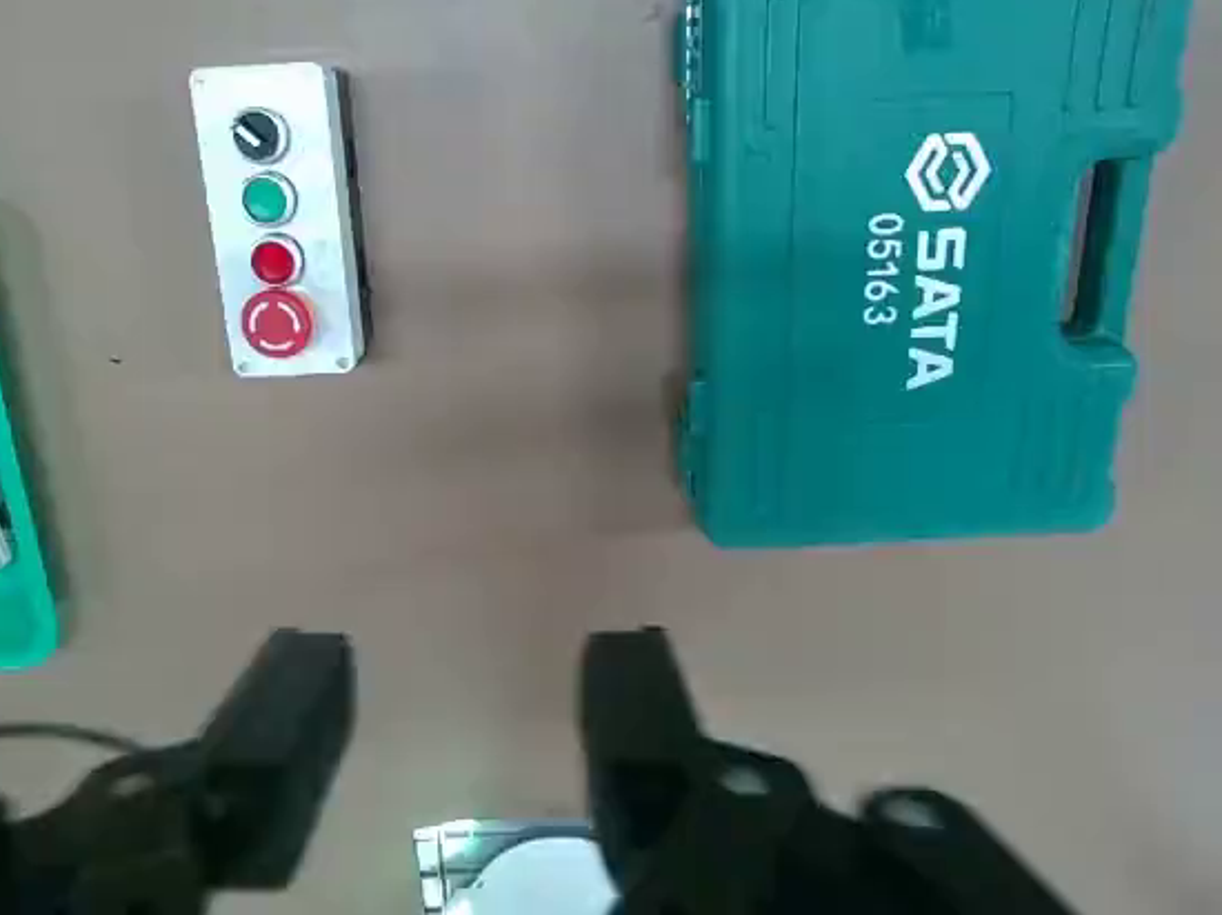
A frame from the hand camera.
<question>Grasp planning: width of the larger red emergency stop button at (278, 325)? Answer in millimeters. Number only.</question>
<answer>39</answer>
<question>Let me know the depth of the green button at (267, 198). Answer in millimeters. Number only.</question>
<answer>458</answer>
